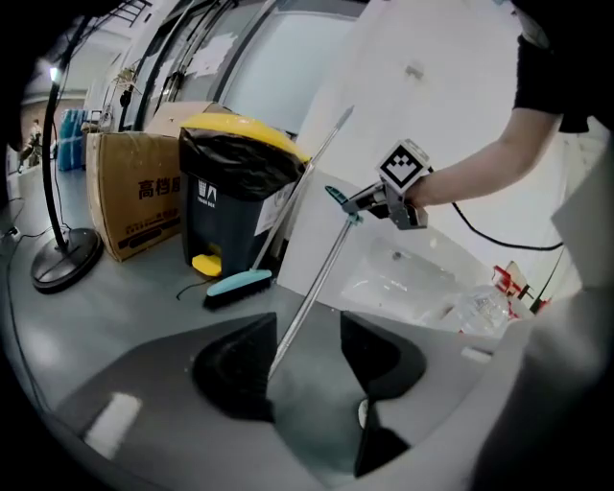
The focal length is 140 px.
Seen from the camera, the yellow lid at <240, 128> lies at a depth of 246 mm.
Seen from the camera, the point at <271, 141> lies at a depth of 279 mm.
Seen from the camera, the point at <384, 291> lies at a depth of 572 mm.
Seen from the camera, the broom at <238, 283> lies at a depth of 457 mm.
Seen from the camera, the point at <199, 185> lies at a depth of 352 mm.
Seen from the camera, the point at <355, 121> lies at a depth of 494 mm.
